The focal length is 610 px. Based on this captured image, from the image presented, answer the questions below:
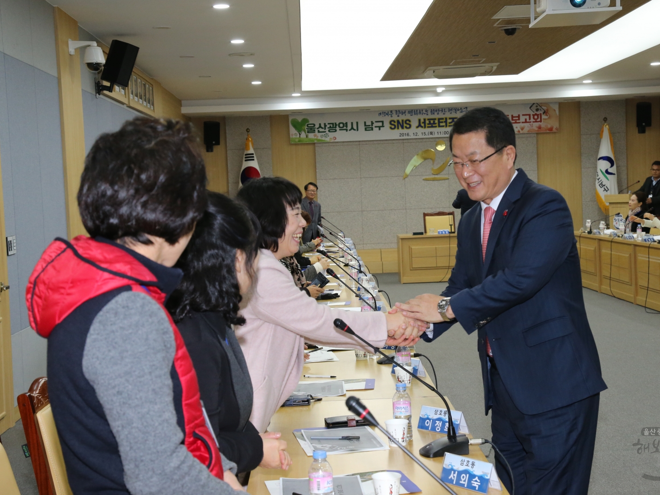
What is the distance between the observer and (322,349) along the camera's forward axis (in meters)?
3.07

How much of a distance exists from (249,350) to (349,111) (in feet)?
31.9

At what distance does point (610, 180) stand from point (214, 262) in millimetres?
11388

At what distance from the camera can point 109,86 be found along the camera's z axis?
6164mm

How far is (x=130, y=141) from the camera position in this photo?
864 mm

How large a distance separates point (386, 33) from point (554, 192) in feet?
20.7

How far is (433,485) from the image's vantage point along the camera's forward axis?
5.01ft

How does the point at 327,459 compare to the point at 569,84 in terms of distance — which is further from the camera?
the point at 569,84

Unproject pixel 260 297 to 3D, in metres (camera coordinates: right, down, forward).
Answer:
(-0.21, 0.15, 1.82)

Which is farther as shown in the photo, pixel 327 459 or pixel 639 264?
pixel 639 264

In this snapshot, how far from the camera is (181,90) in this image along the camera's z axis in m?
9.28

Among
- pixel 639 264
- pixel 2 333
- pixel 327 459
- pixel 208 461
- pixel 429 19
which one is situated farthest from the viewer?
pixel 639 264

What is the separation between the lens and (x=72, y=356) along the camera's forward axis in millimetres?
791

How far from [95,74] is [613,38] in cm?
643

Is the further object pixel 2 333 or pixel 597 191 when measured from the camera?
pixel 597 191

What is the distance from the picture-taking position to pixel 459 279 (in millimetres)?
2332

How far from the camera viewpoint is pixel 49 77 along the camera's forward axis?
498cm

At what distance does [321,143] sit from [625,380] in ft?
25.6

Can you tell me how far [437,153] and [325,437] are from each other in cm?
980

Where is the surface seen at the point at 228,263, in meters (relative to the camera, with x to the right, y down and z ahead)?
(-0.20, 0.03, 1.21)

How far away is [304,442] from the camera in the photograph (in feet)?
6.05

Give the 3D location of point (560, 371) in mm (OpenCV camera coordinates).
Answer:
(667, 359, 1751)

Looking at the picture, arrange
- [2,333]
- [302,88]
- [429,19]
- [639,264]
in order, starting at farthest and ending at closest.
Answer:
1. [302,88]
2. [639,264]
3. [429,19]
4. [2,333]
